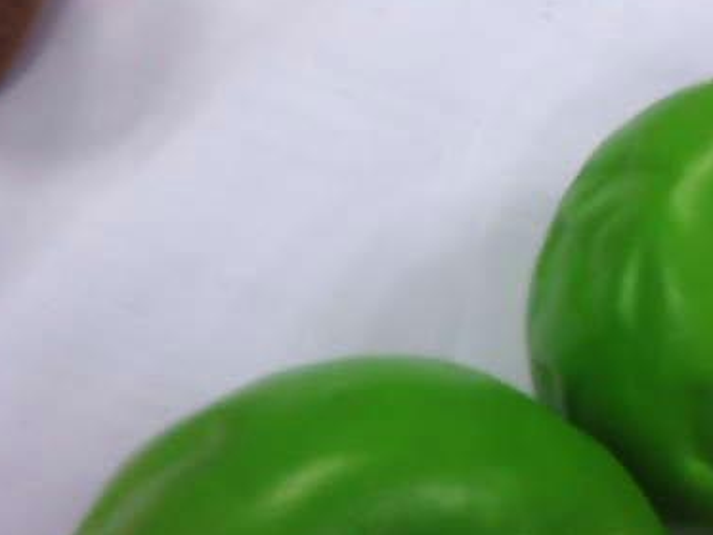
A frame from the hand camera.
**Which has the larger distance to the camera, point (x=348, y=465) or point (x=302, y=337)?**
point (x=302, y=337)

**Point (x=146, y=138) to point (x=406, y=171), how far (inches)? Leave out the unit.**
2.2

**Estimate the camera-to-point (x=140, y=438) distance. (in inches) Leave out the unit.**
7.1

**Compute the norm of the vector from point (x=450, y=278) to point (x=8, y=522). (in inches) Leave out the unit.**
3.9

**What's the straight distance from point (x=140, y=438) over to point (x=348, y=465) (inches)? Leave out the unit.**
4.1

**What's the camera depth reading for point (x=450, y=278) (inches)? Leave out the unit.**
7.1

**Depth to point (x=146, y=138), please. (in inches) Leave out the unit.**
7.7

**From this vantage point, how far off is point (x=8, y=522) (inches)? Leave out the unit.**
7.1

